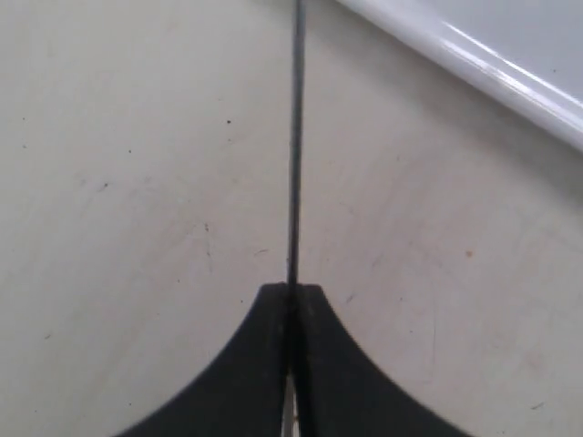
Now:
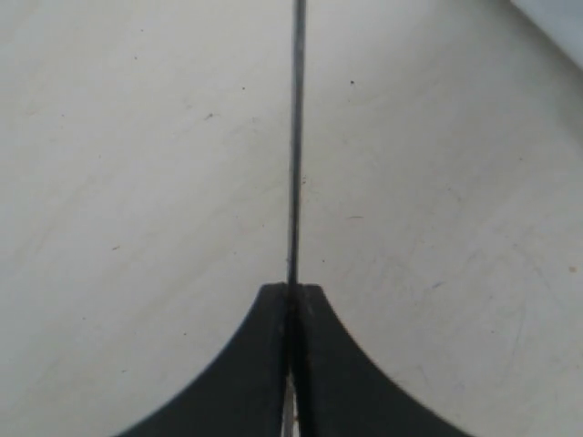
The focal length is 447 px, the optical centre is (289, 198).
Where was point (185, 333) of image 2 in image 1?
[130, 403]
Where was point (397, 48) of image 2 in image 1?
[262, 79]
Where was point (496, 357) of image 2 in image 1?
[420, 356]
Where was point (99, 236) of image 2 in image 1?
[30, 327]
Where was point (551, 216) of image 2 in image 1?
[438, 208]
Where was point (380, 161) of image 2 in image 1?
[272, 192]
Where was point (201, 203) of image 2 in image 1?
[117, 273]
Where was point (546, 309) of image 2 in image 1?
[454, 299]
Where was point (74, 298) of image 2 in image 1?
[21, 393]
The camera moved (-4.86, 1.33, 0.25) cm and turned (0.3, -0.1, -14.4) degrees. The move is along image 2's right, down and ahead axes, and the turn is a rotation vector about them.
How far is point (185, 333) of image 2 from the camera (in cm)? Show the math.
In image 1: (130, 403)
Lens distortion: small
Without the rotation = (130, 403) rotated by (-0.3, 0.1, 14.4) degrees = (84, 360)
Disparity in x = 84 - 185 = -101 px
Pixels from centre = 84 - 289 = -205 px
Depth = (focal length * move right - pixels from centre * move ahead) / disparity = (447 * (-4.86) - (-205) * 0.25) / (-101) = (-2172.42 - (-51.25)) / (-101) = -2121.17 / (-101) = 21.0 cm
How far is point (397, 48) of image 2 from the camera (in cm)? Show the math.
In image 1: (262, 79)
Lens distortion: small
Without the rotation = (262, 79) rotated by (-0.3, 0.1, 14.4) degrees = (293, 79)
Disparity in x = 293 - 397 = -104 px
Pixels from centre = 293 - 289 = 4 px
Depth = (focal length * move right - pixels from centre * move ahead) / disparity = (447 * (-4.86) - 4 * 0.25) / (-104) = (-2172.42 - 1) / (-104) = -2173.42 / (-104) = 20.9 cm
